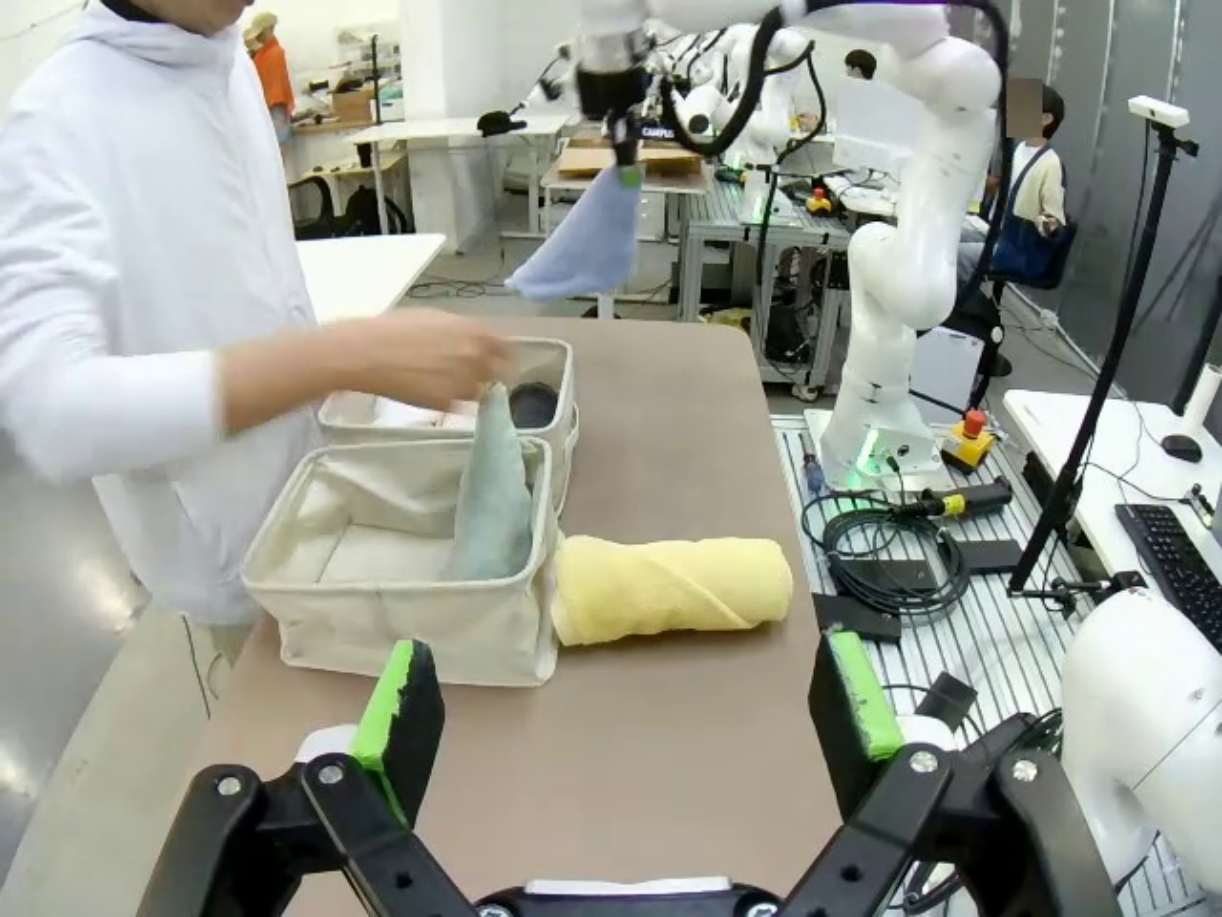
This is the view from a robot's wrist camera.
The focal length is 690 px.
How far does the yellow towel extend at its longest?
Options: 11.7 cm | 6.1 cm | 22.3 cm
22.3 cm
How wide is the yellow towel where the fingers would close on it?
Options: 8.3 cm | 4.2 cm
8.3 cm
